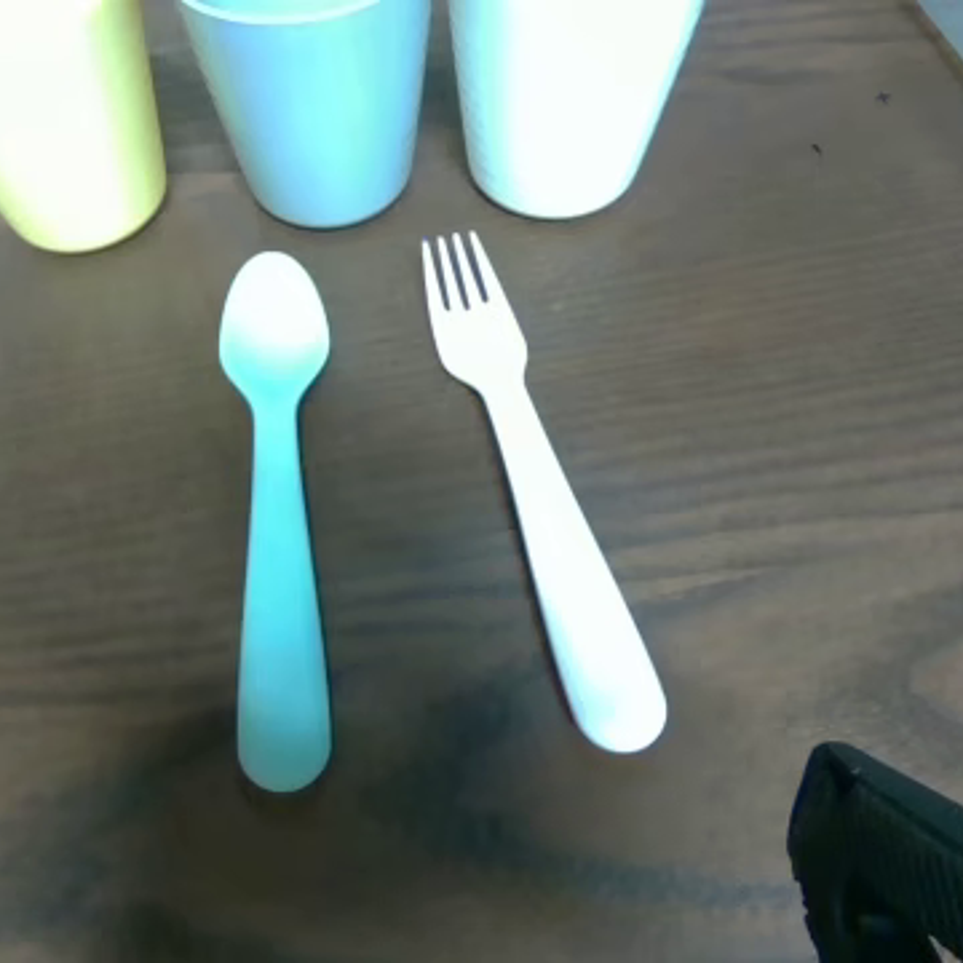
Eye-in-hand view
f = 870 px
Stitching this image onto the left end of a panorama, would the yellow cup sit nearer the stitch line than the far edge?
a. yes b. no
b.
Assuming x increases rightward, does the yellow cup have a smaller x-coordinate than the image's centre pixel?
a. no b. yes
b.
